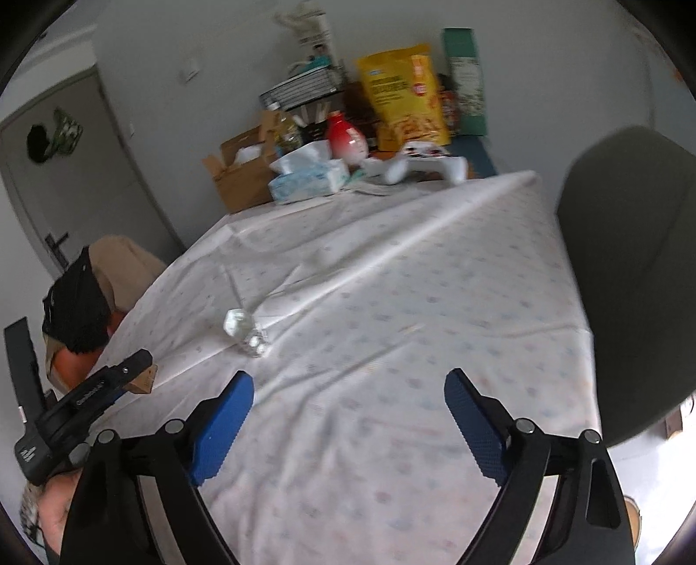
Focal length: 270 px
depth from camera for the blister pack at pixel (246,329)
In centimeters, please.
22.8 cm
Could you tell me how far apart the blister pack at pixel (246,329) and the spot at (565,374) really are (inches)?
10.6 in
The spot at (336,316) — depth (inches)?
10.1 in
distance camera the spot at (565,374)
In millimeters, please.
143 mm
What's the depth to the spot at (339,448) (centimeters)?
16.0 cm
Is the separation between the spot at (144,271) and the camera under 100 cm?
Yep
